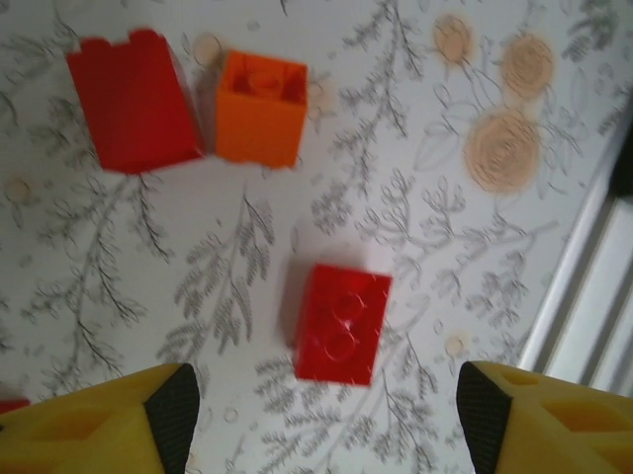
<question>What's the actual width across the orange lego at (262, 91) in centimeters? Digits only.</question>
<answer>3.1</answer>
